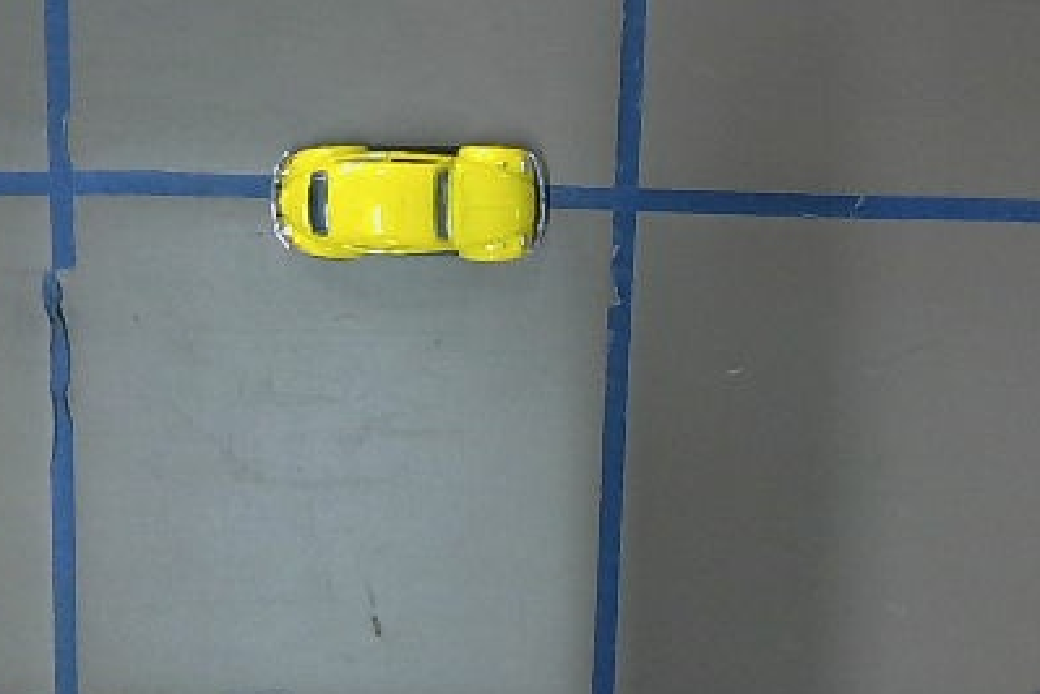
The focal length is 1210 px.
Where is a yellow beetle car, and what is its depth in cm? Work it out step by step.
Location: (347, 202)
Edges: (272, 203), (546, 203)
Apparent size = 546 − 272 = 274 px
True size ≈ 11.3 cm
Depth = focal length × true size / apparent size = 1210 × 11.3 / 274 = 49.9 cm
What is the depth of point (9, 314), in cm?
52.2
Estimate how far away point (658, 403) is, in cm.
53.3
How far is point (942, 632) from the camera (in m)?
0.549
